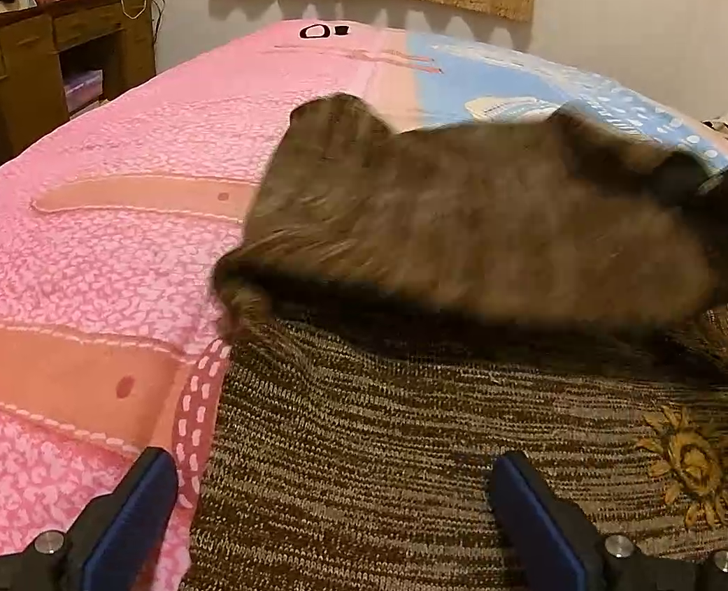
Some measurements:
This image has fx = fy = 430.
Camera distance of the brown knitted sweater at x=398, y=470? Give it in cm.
11.0
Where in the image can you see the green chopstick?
can't see any green chopstick
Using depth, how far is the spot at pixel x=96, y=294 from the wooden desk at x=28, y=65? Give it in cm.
148.9
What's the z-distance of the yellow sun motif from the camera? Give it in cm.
11.5
